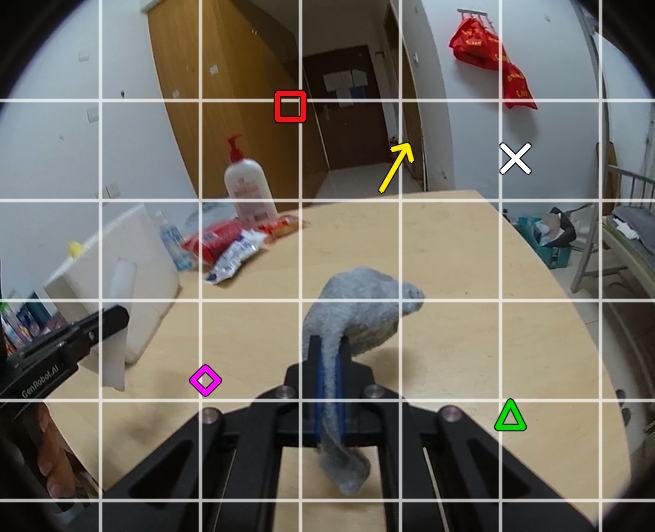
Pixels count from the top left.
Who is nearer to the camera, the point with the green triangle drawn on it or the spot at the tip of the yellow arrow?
point with the green triangle drawn on it
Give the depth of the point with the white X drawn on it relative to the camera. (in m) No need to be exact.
1.13
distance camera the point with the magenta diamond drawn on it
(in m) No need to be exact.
0.22
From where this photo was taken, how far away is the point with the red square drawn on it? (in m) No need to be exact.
2.31
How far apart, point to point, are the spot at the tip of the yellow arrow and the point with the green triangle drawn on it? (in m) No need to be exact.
3.25
